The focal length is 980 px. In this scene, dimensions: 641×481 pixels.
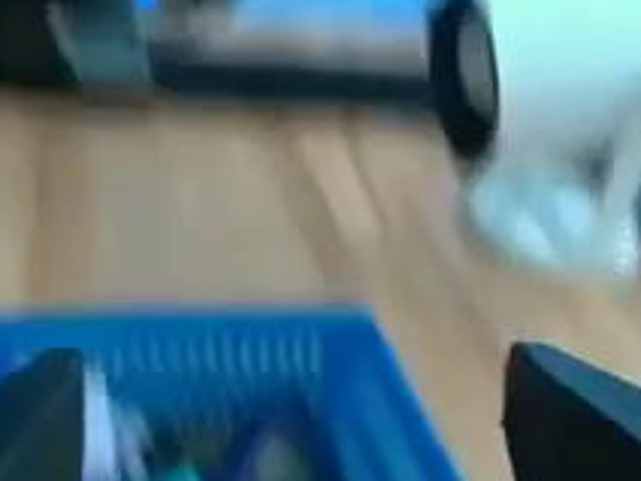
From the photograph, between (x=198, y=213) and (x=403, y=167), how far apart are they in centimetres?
15.4

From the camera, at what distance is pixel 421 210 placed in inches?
23.15

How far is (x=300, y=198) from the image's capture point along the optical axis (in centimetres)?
57.5

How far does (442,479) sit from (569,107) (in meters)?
0.242

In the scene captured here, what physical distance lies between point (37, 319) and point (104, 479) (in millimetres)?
71

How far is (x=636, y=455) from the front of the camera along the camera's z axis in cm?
8.4

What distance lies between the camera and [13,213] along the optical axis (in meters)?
0.503

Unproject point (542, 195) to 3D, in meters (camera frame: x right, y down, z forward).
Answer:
(0.124, -0.026, 0.577)

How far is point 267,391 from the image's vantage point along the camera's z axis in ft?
1.260

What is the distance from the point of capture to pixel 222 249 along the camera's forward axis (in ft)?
1.682

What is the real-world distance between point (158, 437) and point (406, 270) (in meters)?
0.207

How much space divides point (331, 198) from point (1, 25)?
22.7 centimetres

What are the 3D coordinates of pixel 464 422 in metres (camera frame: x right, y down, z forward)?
(0.060, 0.078, 0.437)

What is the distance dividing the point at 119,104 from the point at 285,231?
0.545 ft

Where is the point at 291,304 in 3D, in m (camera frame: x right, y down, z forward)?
(-0.016, 0.031, 0.485)

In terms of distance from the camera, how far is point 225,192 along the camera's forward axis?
562 mm

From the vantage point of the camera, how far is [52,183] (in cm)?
53.7

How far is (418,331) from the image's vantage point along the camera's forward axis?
0.486m
